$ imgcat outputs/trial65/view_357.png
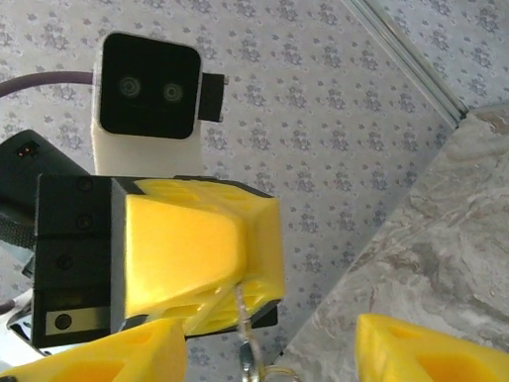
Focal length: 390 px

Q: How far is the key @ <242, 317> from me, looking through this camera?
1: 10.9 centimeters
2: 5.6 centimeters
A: 1: 10.9 centimeters
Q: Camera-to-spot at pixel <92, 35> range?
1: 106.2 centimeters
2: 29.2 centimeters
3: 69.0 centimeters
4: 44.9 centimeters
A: 3: 69.0 centimeters
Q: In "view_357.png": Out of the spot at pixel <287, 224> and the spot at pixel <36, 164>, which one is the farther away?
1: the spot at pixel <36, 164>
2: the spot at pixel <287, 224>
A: 2: the spot at pixel <287, 224>
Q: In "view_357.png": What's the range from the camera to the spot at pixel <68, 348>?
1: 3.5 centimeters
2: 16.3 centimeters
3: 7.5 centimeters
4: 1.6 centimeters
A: 2: 16.3 centimeters
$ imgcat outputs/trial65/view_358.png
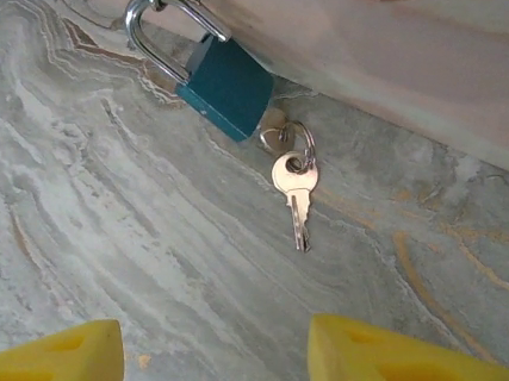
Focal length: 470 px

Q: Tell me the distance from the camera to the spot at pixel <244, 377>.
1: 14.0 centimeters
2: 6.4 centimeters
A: 1: 14.0 centimeters
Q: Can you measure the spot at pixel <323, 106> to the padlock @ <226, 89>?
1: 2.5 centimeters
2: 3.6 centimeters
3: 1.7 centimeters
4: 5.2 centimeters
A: 2: 3.6 centimeters
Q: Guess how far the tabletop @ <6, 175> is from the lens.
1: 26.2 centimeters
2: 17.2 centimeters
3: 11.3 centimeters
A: 2: 17.2 centimeters
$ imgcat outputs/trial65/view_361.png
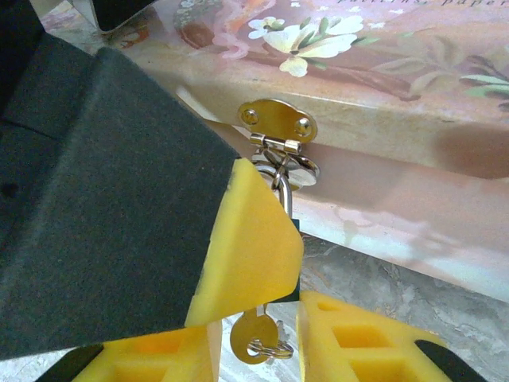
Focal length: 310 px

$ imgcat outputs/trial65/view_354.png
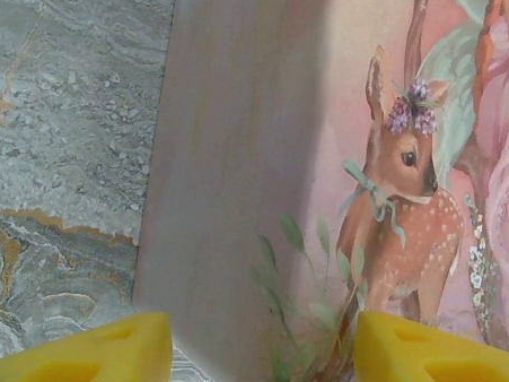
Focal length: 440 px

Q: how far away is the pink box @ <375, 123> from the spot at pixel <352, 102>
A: 0.8 centimeters
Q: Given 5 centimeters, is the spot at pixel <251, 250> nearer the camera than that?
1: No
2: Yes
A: 1: No
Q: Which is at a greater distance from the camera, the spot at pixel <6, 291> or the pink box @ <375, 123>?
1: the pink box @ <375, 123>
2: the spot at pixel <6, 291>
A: 2: the spot at pixel <6, 291>
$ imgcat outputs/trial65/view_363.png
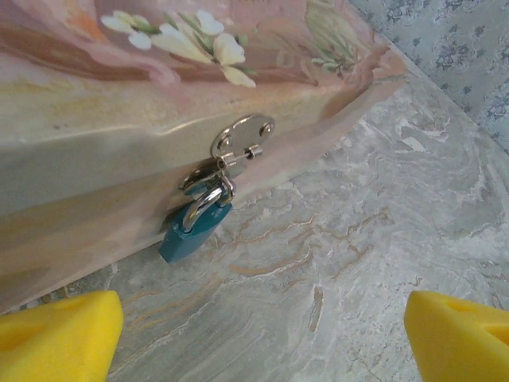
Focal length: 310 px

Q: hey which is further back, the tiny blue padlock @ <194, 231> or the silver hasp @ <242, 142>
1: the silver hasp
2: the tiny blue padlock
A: 2: the tiny blue padlock
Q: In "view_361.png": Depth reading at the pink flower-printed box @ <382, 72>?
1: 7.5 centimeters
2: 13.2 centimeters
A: 1: 7.5 centimeters
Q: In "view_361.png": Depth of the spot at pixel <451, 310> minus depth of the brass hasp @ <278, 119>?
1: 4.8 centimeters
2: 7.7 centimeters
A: 2: 7.7 centimeters
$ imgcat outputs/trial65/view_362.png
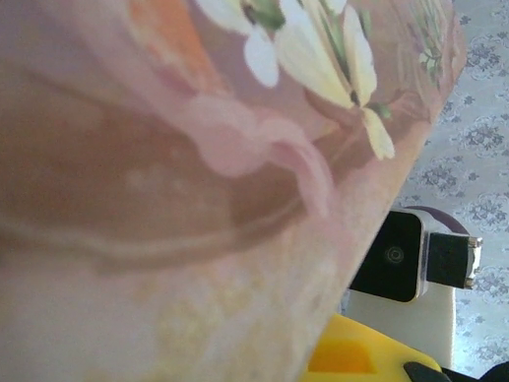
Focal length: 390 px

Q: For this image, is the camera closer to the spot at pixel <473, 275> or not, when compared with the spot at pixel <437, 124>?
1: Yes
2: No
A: 1: Yes
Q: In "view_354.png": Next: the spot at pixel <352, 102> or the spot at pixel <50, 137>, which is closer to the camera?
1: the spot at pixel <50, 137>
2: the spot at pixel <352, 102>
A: 2: the spot at pixel <352, 102>
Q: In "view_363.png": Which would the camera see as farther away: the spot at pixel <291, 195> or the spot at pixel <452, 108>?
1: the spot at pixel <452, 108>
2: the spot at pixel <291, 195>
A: 1: the spot at pixel <452, 108>
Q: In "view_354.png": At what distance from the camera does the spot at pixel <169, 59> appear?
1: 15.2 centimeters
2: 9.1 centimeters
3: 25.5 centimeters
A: 1: 15.2 centimeters
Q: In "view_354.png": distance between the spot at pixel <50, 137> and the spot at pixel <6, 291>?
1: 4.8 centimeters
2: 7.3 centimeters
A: 1: 4.8 centimeters
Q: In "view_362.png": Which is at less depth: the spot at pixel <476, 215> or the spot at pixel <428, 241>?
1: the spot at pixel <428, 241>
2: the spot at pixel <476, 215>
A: 1: the spot at pixel <428, 241>
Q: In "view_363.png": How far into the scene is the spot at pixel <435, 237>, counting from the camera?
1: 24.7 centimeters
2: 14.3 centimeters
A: 1: 24.7 centimeters
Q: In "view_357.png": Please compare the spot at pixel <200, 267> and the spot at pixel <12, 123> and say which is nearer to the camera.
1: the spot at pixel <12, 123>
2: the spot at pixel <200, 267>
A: 2: the spot at pixel <200, 267>
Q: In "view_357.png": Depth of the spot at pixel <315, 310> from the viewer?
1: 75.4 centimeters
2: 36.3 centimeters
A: 1: 75.4 centimeters
